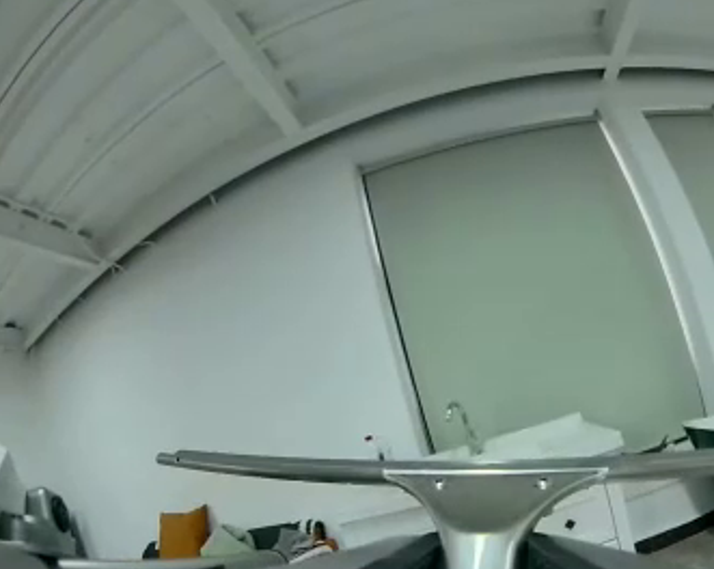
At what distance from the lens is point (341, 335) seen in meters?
1.758

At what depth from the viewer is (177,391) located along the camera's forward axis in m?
2.148

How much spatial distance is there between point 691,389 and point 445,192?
1.883 m

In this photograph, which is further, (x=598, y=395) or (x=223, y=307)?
(x=223, y=307)

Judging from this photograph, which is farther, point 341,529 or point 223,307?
point 223,307

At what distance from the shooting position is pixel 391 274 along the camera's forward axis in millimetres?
1950

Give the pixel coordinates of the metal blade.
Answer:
(520, 473)

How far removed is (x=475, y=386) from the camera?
157.4 cm

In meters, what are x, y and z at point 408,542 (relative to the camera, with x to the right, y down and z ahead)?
(0.011, 0.083, 0.085)

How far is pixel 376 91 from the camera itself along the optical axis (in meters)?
1.949

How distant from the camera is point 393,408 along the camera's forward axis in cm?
152.8

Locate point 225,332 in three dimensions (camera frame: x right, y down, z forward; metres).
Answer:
(-0.816, 0.268, 2.091)

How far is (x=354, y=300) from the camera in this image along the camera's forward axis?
1787mm

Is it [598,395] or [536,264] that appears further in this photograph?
[536,264]

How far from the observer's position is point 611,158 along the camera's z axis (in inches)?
66.05

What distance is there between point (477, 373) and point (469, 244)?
0.747 metres

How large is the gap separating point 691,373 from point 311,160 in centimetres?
265.4

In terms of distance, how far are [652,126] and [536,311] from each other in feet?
5.437
